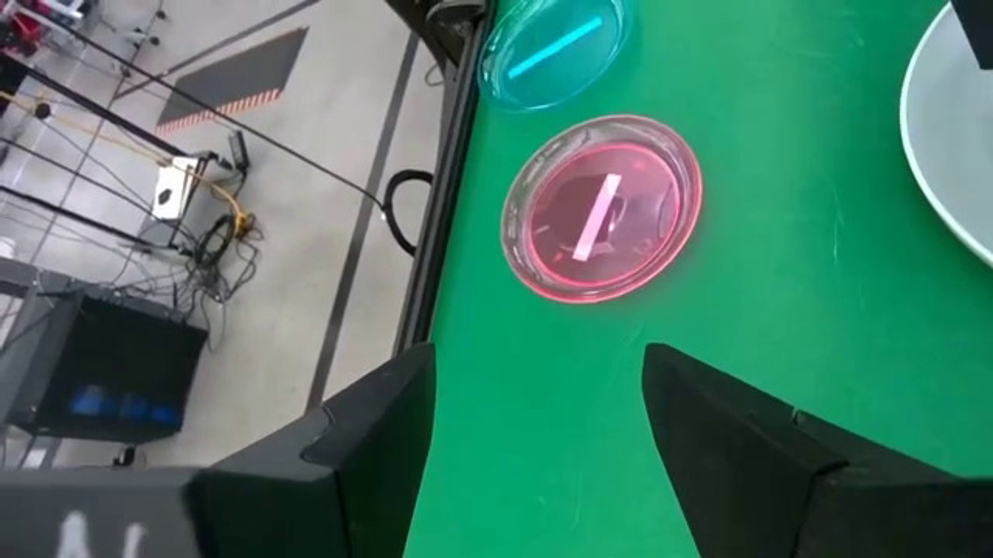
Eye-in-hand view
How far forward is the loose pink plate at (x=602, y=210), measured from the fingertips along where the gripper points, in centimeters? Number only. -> 28.4
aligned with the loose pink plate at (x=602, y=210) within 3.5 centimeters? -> no
